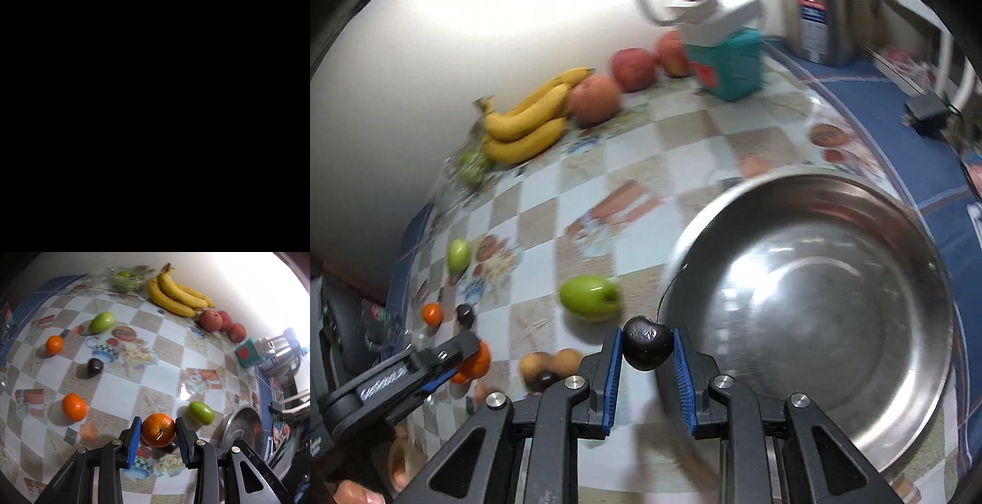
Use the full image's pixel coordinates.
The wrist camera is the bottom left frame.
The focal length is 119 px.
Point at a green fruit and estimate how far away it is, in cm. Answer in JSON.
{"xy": [200, 413], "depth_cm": 18.8}
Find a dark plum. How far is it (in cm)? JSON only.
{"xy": [94, 367], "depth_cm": 16.3}
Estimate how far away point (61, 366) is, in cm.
16.2
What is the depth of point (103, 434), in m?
0.158
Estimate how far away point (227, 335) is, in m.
0.367
